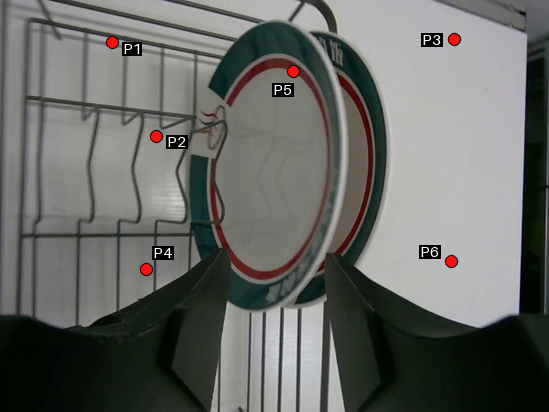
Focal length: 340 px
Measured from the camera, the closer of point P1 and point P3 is point P1.
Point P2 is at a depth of 319 mm.
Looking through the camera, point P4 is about 318 mm away.
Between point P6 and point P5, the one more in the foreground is point P5.
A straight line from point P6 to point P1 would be 484 mm long.
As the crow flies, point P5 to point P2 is 173 mm.
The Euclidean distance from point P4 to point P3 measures 500 mm.
